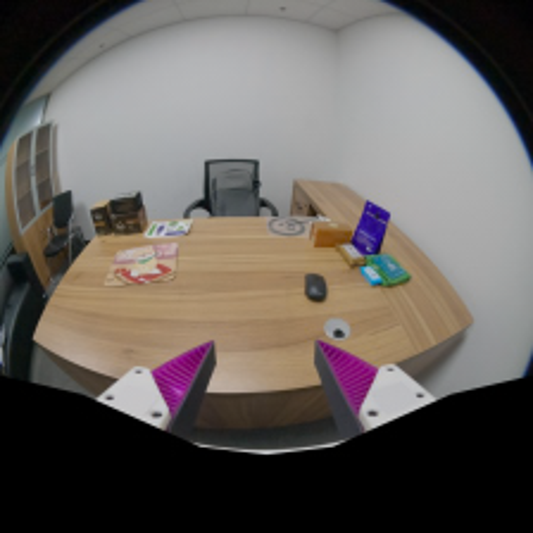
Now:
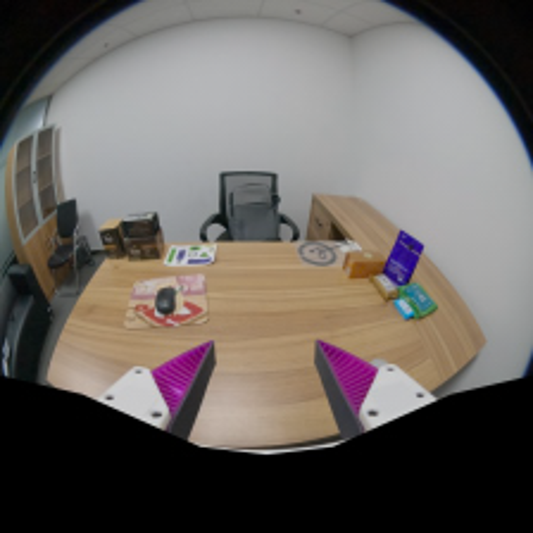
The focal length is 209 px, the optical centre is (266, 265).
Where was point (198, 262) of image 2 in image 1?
[174, 234]
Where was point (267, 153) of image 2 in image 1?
[251, 142]
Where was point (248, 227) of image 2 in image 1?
[229, 210]
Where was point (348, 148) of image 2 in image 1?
[331, 137]
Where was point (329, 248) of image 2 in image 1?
[299, 222]
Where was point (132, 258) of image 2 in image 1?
[117, 233]
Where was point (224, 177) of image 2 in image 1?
[208, 164]
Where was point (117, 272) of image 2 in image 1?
[104, 245]
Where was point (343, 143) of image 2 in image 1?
[326, 132]
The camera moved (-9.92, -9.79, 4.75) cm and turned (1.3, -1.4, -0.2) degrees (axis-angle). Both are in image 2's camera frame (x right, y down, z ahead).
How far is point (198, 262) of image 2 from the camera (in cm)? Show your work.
Same point in image 1: (174, 234)
Lens distortion: too large to triangulate
Depth ≈ 73.9 cm
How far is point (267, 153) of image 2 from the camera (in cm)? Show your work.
Same point in image 1: (251, 142)
Lens distortion: too large to triangulate
Depth ≈ 163.0 cm
